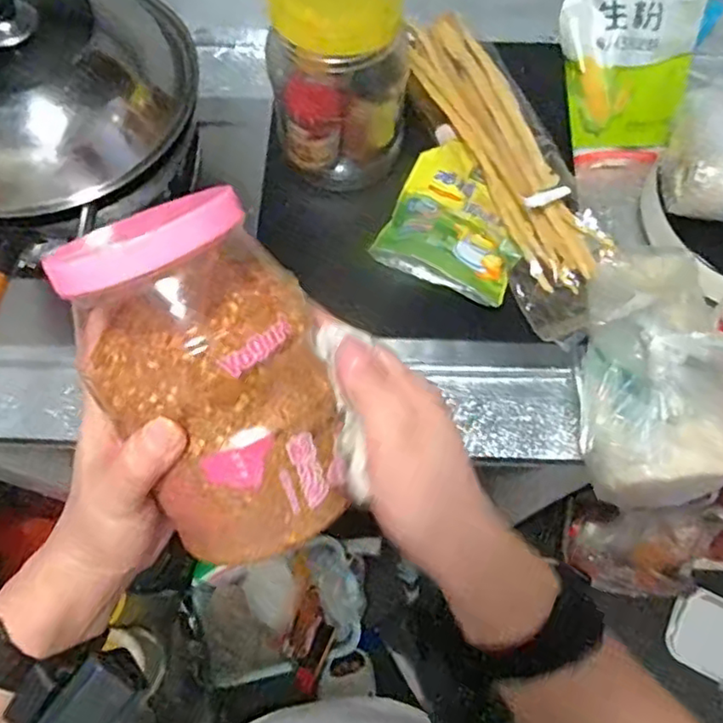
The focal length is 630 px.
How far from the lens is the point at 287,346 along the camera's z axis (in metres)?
0.291

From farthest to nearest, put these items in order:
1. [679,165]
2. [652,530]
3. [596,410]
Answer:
[652,530] → [679,165] → [596,410]

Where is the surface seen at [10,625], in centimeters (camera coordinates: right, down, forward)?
(-17.7, 13.4, 32.0)

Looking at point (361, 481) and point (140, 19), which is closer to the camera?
point (361, 481)

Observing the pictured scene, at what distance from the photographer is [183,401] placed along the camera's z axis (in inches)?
11.37

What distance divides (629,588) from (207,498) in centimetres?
110.1

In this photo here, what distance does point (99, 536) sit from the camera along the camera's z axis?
1.006 feet

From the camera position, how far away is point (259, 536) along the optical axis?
304 mm

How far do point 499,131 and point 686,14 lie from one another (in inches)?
9.86

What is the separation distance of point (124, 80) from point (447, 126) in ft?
1.096

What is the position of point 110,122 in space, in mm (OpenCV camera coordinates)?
(-247, -235, 615)

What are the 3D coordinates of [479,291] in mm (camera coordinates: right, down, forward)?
(117, -69, 620)

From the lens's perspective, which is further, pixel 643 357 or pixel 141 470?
pixel 643 357

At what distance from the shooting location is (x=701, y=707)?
1.223 meters

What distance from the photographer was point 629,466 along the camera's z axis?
57.8cm

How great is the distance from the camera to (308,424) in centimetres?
29.6

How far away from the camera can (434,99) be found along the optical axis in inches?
26.80

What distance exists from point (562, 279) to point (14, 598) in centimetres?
50.8

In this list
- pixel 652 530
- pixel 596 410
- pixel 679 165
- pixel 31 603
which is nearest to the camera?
pixel 31 603

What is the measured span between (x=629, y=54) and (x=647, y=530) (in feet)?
2.710

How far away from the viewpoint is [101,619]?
0.348 meters

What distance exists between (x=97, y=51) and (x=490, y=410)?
0.527 metres

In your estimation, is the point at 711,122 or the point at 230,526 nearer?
the point at 230,526
